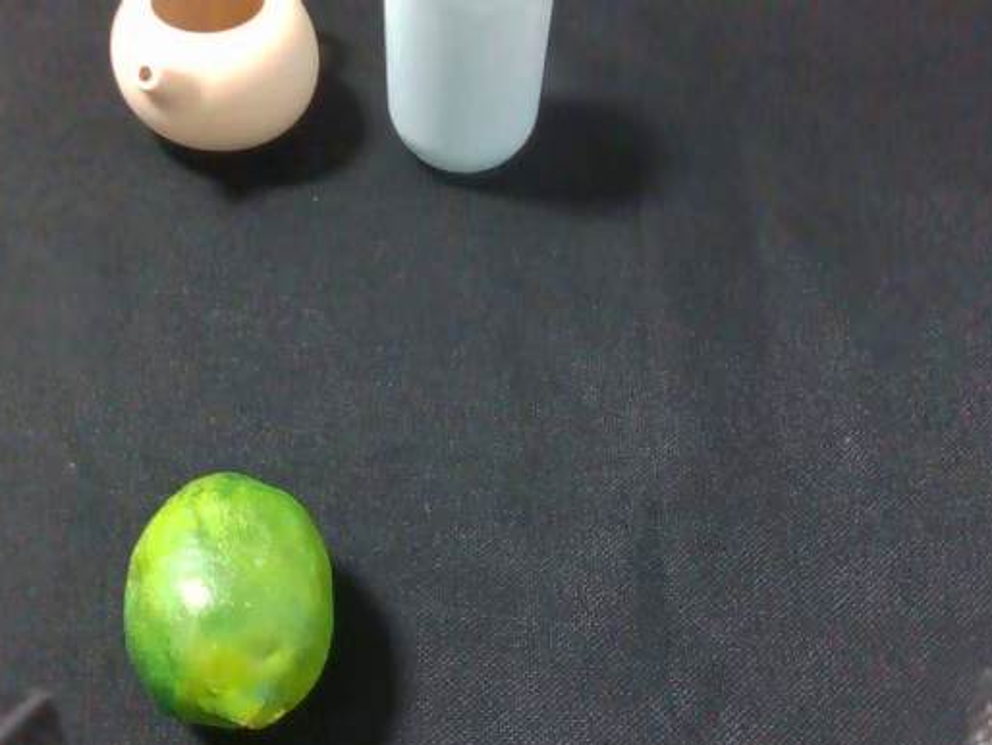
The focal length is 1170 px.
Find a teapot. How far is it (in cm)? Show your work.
Location: (215, 72)
Opposite edges: (114, 76), (317, 76)
Apparent span = 317 - 114 = 203 px
Actual span: about 8.4 cm
Depth = focal length * actual span / apparent span = 1170 * 8.4 / 203 = 48.4 cm
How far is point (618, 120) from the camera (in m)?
0.554
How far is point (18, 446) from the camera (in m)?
0.432
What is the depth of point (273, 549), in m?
0.351
